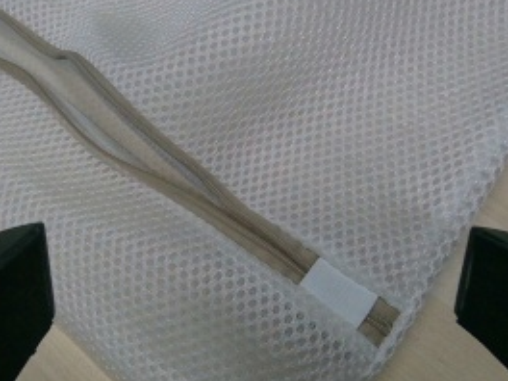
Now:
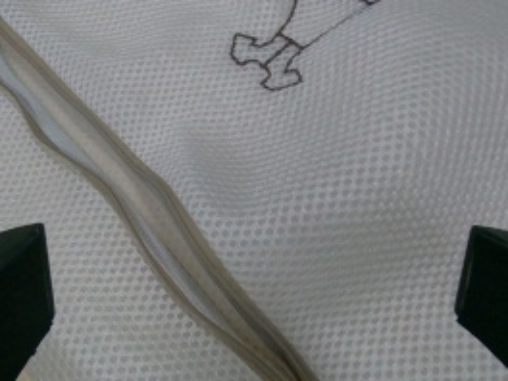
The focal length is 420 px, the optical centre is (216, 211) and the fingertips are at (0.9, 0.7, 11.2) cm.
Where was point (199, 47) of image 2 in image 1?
out of view
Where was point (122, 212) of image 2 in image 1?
[42, 92]
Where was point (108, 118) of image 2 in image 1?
[20, 15]
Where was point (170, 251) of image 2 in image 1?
[89, 118]
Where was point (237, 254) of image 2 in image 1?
[151, 100]
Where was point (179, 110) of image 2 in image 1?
out of view
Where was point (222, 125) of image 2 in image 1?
[129, 3]
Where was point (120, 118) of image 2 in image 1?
[30, 12]
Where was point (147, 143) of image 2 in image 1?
[59, 29]
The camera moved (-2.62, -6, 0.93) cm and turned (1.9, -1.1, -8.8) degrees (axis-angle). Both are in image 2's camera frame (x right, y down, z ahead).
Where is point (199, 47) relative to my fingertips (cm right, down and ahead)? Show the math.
Same point in image 1: out of view, so can't triangulate
Estimated depth ≈ 21.9 cm
Right of the camera = (x - centre x) * depth / focal length = (199 - 216) * 21.9 / 420 = -0.9 cm
Down from the camera = (y - centre y) * depth / focal length = (47 - 211) * 21.9 / 420 = -8.6 cm
Offset = (right, down, depth) - fingertips = (-0.9, -8.6, 21.9) - (0.9, 0.7, 11.2) = (-1.8, -9.3, 10.7) cm
Between the fingers? no
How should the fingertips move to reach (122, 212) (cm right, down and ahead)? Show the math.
Same point in image 1: (42, 92)
Lens distortion: small
Corrected for the turn = (42, 92) rotated by (-1.9, 1.1, 8.8) degrees = (72, 84)
Parallax in y = 84 - 212 = -128 px
Pixels from centre = 84 - 211 = -127 px
Depth = (focal length * move down - pixels from centre * move ahead) / parallax = (420 * (-6) - (-127) * 0.93) / (-128) = (-2520 - (-118.11)) / (-128) = -2401.89 / (-128) = 18.8 cm
Right of the camera = (x - centre x) * depth / focal length = (122 - 216) * 18.8 / 420 = -4.2 cm
Down from the camera = (y - centre y) * depth / focal length = (212 - 211) * 18.8 / 420 = 0.0 cm
Offset = (right, down, depth) - fingertips = (-4.2, 0.0, 18.8) - (0.9, 0.7, 11.2) = (-5.1, -0.7, 7.6) cm
Between the fingers? no
